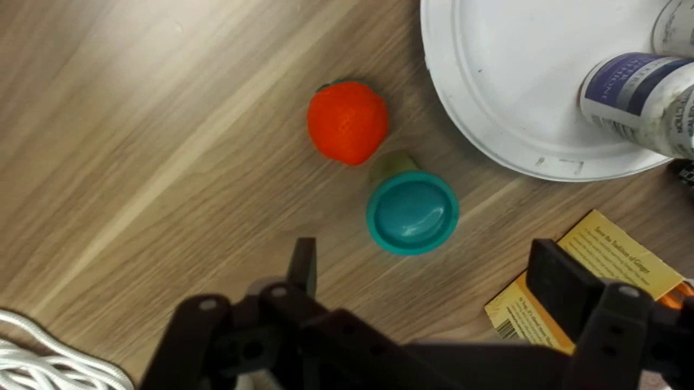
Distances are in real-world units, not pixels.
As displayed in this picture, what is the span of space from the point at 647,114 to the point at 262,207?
8.80 inches

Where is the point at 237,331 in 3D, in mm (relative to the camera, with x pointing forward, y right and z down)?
(109, -30, 37)

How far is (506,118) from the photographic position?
23.8 centimetres

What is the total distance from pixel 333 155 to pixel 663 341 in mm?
155

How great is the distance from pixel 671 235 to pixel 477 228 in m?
0.149

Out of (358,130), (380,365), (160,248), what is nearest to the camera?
(380,365)

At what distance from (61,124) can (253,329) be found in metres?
0.215

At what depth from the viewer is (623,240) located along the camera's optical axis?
0.251 meters

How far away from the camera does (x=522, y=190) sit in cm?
27.6

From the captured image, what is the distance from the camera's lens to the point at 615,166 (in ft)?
0.808

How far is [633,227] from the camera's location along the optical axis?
0.964 ft

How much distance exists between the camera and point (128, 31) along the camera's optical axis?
0.727 ft

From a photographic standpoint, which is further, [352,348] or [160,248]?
[160,248]

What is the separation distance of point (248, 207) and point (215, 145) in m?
0.048

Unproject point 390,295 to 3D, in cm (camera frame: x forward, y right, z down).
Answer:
(31.3, 3.2, 7.7)

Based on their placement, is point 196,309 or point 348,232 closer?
point 196,309

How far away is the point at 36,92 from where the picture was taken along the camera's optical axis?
0.768 feet

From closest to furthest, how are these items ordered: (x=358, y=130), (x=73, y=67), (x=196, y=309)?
(x=196, y=309), (x=358, y=130), (x=73, y=67)

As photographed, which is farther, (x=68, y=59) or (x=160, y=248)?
(x=160, y=248)

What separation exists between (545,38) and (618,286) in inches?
6.55

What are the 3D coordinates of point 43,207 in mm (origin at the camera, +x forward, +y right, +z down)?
(267, -205, 7)

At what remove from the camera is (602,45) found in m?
0.233

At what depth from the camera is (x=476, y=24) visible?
223 millimetres
